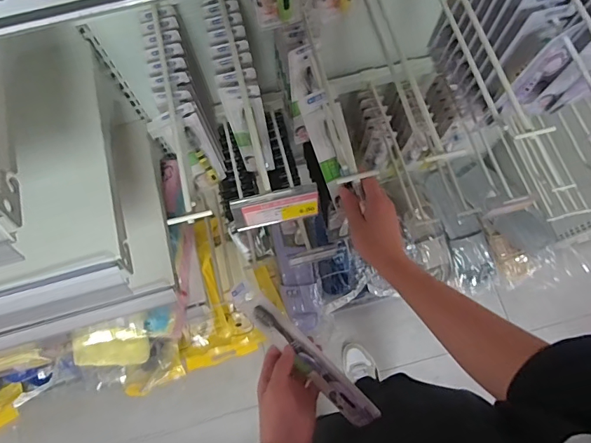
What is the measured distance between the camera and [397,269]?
51.3 cm

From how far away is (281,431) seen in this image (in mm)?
464

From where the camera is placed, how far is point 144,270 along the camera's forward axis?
651mm

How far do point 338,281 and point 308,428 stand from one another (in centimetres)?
80.2

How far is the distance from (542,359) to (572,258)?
953 mm

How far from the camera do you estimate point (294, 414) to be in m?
0.480

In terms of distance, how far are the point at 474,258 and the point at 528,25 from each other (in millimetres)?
907

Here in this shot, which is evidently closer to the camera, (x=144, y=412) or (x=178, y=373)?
(x=178, y=373)

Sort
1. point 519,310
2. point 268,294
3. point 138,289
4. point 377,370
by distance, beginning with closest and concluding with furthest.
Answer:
point 138,289
point 268,294
point 377,370
point 519,310

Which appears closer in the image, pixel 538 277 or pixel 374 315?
pixel 538 277

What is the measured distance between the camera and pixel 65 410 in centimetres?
135.6

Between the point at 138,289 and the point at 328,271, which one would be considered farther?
the point at 328,271

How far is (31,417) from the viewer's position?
1310mm

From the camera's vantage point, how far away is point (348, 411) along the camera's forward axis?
1.718ft

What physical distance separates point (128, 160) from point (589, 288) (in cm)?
156.3

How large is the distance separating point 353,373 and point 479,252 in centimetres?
53.6

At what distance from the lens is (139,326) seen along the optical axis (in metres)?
0.741

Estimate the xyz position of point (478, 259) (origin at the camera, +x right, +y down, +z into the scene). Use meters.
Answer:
(0.553, 0.116, 1.299)

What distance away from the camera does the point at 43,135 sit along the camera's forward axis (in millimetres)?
552

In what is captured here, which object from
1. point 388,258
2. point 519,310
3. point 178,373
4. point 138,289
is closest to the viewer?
point 388,258

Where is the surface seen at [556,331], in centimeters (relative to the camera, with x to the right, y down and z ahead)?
(93.2, 39.5, 153.8)

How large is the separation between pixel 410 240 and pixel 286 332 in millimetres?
854

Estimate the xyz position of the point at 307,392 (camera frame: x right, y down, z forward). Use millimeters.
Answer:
(14, 207, 520)
